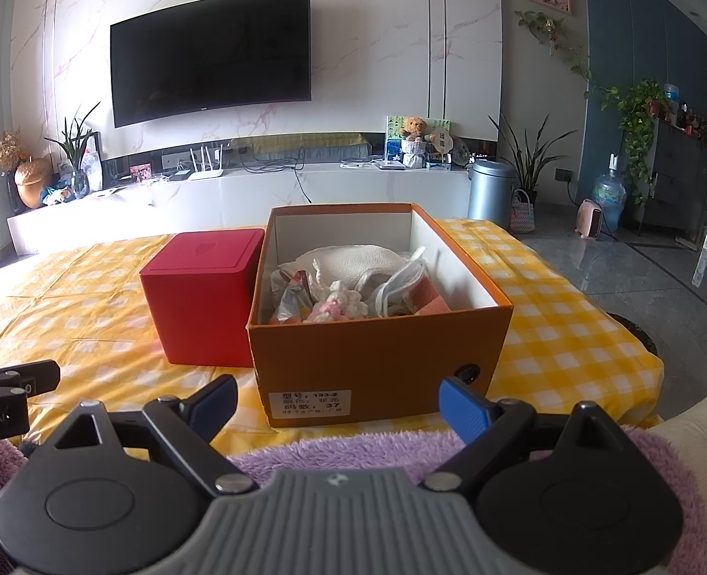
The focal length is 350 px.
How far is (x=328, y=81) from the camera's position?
1.773m

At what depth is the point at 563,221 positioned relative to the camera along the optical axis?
219.0 cm

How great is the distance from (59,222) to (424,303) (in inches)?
92.57

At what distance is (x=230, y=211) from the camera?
1820 mm

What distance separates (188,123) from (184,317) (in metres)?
1.929

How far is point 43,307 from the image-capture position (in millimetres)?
430

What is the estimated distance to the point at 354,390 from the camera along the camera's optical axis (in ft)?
0.910

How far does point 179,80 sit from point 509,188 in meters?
1.900

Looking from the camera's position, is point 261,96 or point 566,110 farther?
point 566,110

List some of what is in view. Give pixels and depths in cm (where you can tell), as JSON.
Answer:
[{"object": "white TV bench", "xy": [250, 190], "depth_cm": 178.6}, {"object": "wall-mounted TV", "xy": [210, 47], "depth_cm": 149.0}, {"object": "fluffy purple fabric", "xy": [345, 444]}, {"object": "closed red cube box", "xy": [203, 298], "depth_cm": 32.1}, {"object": "white cloth", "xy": [358, 260], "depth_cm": 38.8}, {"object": "open orange cardboard box", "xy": [377, 361], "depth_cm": 26.6}]

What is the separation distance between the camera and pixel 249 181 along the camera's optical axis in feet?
5.780

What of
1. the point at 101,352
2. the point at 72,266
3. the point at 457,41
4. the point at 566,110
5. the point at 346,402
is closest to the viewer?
the point at 346,402

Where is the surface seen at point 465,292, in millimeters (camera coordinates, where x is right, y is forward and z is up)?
(113, 347, -5)

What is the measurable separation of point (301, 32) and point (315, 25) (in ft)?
0.456

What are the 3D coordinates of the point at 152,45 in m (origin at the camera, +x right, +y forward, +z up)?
(-1.107, 1.404, 1.375)

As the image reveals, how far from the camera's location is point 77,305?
0.441 m

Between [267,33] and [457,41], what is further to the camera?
[457,41]

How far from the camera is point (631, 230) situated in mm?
2218
